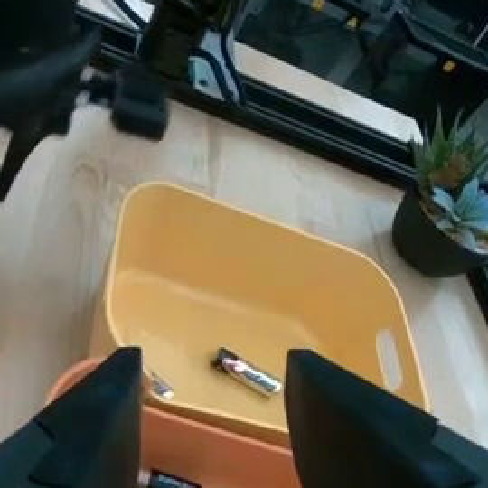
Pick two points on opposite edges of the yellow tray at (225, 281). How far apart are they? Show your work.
True size ≈ 21.2 cm
Opposite edges: (107, 277), (422, 382)
Apparent size = √((422 - 107)² + (382 - 277)²) = 332 px
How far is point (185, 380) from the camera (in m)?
0.377
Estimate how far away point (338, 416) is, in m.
0.081
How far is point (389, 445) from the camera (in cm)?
6.9
